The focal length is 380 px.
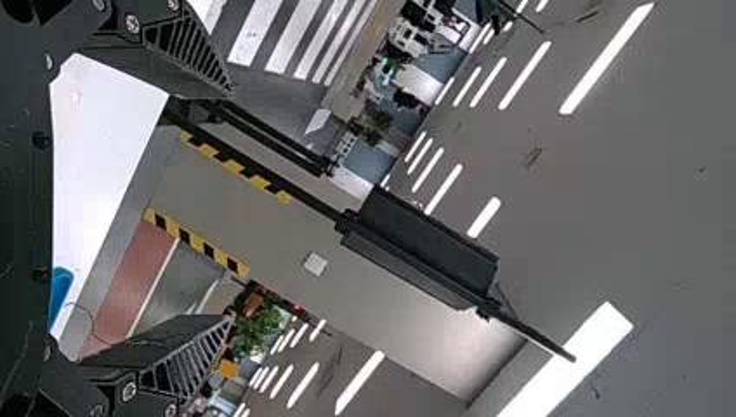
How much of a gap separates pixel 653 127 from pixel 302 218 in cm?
249.4

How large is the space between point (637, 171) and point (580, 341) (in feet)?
4.06

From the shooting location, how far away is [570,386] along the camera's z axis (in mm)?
2034

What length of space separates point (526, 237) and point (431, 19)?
6429 millimetres

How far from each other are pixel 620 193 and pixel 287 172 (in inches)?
88.68

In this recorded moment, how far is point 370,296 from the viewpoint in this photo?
96.31 inches

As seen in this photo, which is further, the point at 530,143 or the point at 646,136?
the point at 530,143

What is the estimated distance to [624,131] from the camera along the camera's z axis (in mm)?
2884

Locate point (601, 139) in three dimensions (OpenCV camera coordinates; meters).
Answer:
(1.932, -0.553, 3.101)

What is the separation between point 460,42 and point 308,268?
9713 millimetres

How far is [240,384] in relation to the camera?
30.869 feet

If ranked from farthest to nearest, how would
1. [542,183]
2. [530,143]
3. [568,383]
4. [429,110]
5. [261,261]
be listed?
[429,110]
[530,143]
[542,183]
[261,261]
[568,383]

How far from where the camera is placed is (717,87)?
229.2cm

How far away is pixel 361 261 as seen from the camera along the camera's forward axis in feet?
7.86

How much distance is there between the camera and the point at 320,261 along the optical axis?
240.6cm

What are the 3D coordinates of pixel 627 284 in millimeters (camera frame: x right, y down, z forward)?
(1455, 438, 2096)

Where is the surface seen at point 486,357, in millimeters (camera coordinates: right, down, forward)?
(797, 1019, 2527)

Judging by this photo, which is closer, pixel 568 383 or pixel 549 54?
pixel 568 383

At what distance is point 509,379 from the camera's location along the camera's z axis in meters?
2.47

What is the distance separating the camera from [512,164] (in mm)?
4491

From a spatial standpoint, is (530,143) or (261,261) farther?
(530,143)

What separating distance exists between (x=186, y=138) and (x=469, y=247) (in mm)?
1718

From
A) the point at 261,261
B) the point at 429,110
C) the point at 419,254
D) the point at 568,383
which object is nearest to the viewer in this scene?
the point at 419,254
